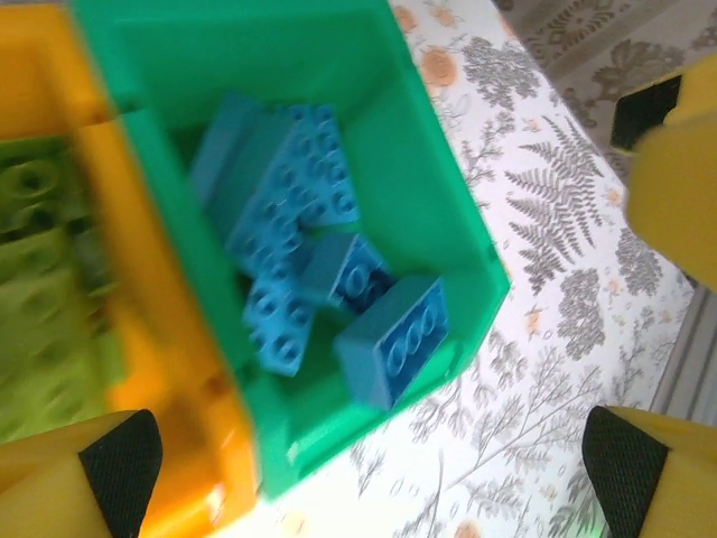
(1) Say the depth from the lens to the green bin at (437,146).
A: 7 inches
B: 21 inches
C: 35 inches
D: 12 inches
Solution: A
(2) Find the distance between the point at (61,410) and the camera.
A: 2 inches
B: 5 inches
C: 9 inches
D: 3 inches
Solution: B
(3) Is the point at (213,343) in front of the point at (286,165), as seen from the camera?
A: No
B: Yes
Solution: B
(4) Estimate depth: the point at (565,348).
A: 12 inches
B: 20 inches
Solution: A
